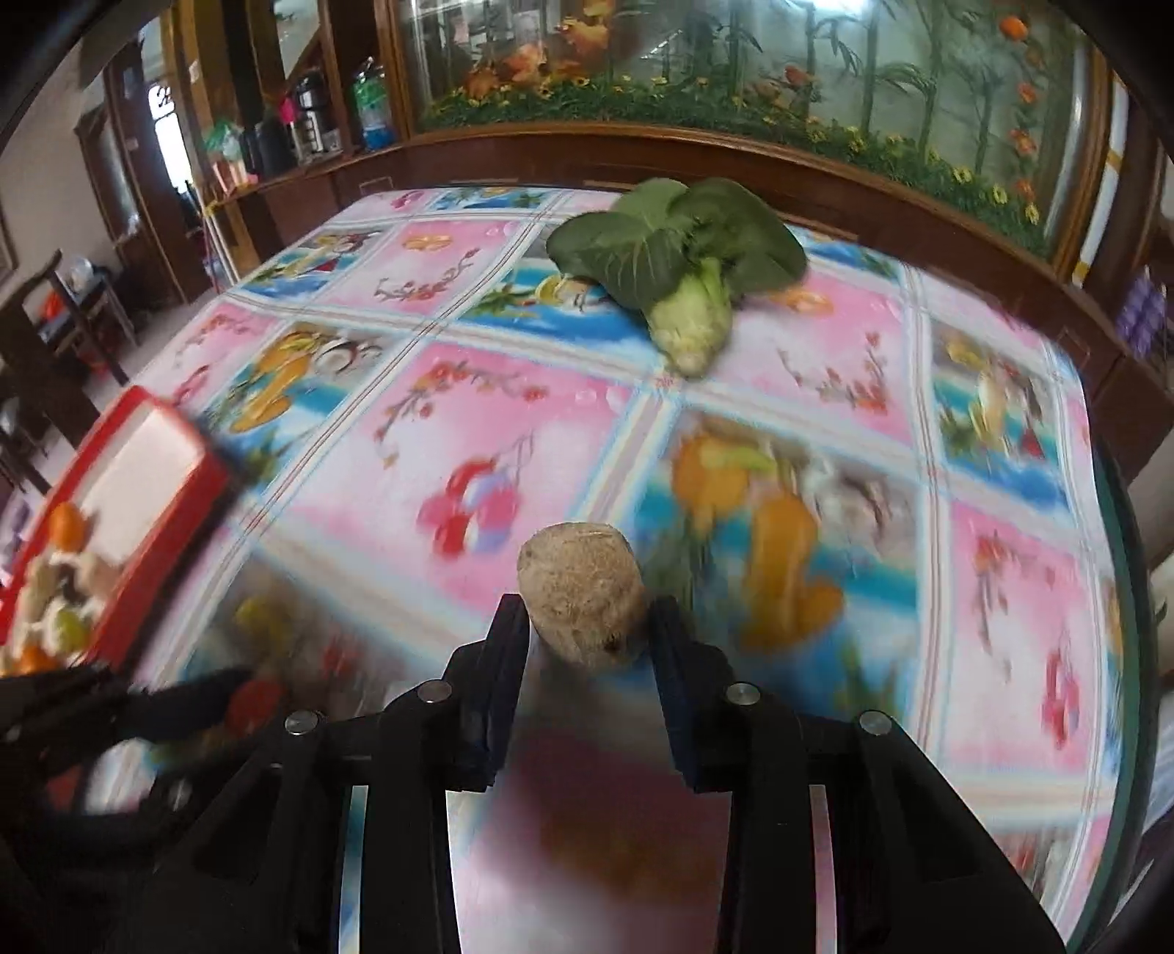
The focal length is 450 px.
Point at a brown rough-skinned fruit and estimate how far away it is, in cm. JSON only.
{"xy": [584, 595], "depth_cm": 10.4}
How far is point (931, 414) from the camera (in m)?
0.19
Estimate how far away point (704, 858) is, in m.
0.09
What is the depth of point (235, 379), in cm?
23.8
